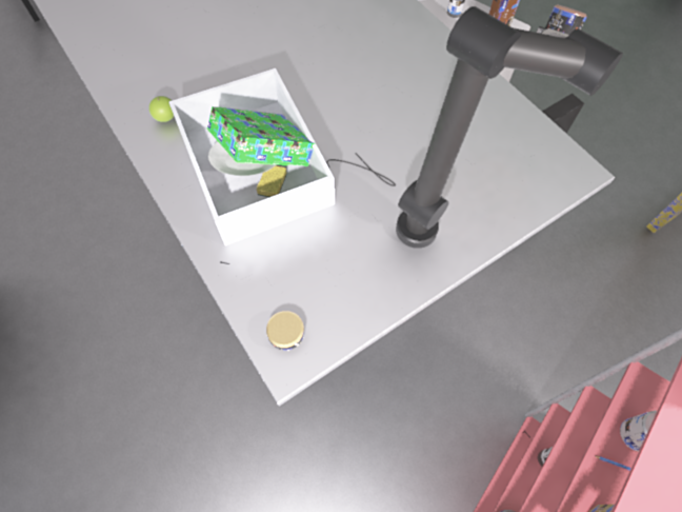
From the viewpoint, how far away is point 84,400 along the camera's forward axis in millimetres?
2060

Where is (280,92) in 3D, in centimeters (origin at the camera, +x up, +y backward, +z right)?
(45.4, -142.4, -16.8)

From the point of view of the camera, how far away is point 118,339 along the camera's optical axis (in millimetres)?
2171

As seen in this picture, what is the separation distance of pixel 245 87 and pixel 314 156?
298 mm

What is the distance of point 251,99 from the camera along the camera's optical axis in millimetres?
1462

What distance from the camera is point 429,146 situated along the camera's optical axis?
3.432 feet

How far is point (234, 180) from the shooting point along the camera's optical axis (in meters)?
1.390

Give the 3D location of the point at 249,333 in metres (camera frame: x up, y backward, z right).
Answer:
(-0.180, -1.203, -0.212)

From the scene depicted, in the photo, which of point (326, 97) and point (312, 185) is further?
point (326, 97)

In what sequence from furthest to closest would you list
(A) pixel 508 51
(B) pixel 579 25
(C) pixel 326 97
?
(C) pixel 326 97 → (B) pixel 579 25 → (A) pixel 508 51

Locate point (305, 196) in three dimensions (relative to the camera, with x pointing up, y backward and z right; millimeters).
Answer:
(147, -1270, -87)

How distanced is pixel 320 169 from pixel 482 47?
0.583 metres

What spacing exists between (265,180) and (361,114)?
36.4 cm

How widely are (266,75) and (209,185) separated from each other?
0.343 metres

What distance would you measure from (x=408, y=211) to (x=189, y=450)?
136.2 centimetres

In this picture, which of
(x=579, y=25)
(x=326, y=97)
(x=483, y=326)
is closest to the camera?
(x=579, y=25)

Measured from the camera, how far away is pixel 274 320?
46.46 inches

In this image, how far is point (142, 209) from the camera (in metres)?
2.456

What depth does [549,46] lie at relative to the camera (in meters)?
0.845

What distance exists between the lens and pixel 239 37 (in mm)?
1639

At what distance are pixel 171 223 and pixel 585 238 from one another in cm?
189.3

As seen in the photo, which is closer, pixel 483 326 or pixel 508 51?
pixel 508 51
